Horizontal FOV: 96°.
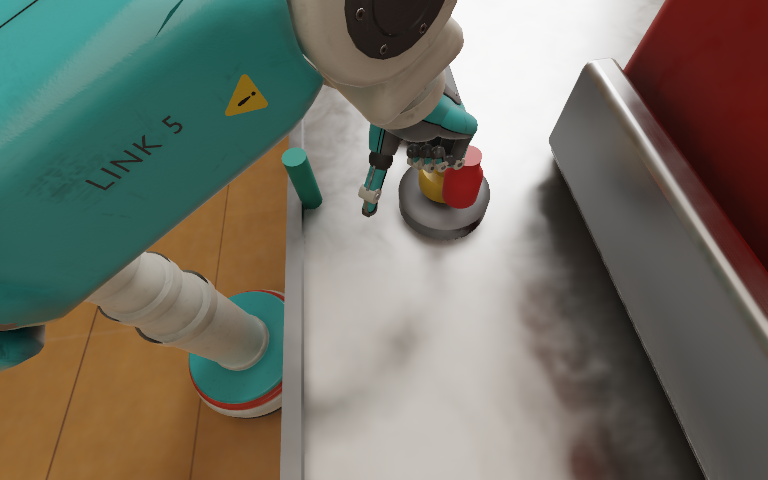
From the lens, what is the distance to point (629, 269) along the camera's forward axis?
334 mm

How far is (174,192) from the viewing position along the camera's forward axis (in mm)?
94

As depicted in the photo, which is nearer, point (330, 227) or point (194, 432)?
point (330, 227)

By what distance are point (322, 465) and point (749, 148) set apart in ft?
1.484

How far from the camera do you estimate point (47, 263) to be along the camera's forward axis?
8.5 cm

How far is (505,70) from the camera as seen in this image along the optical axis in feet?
1.969

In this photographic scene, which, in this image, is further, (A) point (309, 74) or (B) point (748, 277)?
(B) point (748, 277)

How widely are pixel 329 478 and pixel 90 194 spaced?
347 millimetres

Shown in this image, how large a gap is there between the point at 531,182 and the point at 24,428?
1.677 metres

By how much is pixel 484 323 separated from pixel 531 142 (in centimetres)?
29.2

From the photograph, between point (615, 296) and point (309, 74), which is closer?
point (309, 74)

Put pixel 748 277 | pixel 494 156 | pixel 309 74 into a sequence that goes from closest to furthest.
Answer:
1. pixel 309 74
2. pixel 748 277
3. pixel 494 156

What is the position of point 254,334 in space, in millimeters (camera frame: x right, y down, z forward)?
(-361, 263, 961)

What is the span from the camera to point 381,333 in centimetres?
39.4

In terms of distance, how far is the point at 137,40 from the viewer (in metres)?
0.066

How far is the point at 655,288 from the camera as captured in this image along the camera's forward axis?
305mm

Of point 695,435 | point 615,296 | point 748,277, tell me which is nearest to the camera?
point 748,277

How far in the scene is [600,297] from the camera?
399mm

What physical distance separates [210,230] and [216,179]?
59.99 inches

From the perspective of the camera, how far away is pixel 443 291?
0.413m

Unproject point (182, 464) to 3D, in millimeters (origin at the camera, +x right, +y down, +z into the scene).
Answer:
(-615, 685, 1054)

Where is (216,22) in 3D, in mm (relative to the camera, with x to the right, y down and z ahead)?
(-34, -44, 70)

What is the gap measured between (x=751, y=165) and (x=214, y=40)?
0.372 metres
